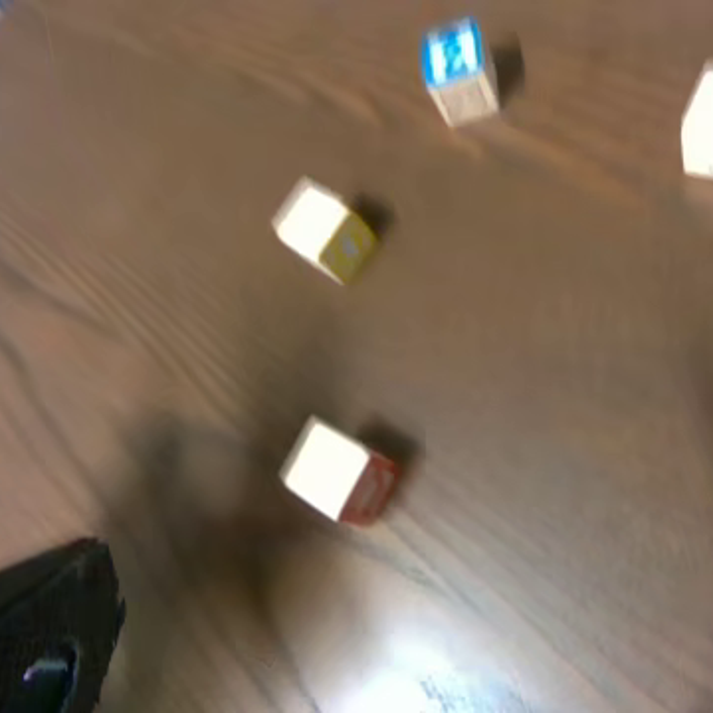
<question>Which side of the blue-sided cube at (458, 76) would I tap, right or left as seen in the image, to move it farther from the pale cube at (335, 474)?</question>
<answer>left</answer>
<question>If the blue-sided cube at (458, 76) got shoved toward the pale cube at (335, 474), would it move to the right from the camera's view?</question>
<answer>no</answer>
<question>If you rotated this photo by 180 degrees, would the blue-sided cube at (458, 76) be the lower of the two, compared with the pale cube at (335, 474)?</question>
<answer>yes</answer>
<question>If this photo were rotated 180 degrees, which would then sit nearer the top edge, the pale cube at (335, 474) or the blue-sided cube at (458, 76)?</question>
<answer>the pale cube</answer>
